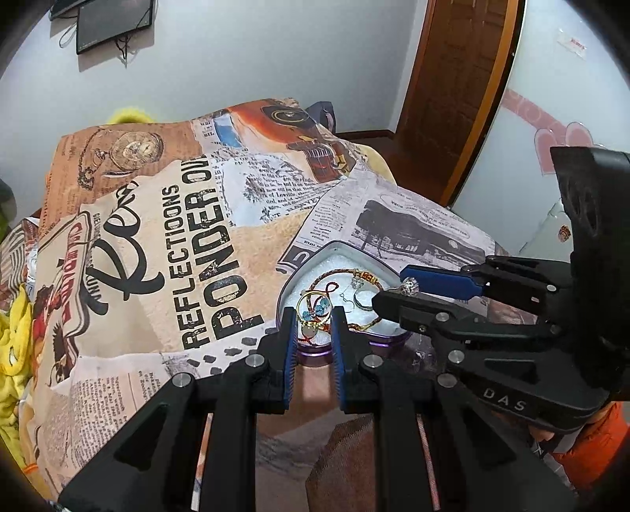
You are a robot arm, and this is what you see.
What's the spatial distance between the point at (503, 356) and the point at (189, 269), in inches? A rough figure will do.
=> 10 inches.
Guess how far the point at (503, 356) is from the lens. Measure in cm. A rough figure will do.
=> 7 centimetres.
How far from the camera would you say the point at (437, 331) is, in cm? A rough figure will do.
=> 10 centimetres.
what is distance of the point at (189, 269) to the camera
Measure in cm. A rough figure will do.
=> 21 centimetres.
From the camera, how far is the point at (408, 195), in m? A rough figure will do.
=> 0.33 metres.
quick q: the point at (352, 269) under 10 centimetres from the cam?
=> No.
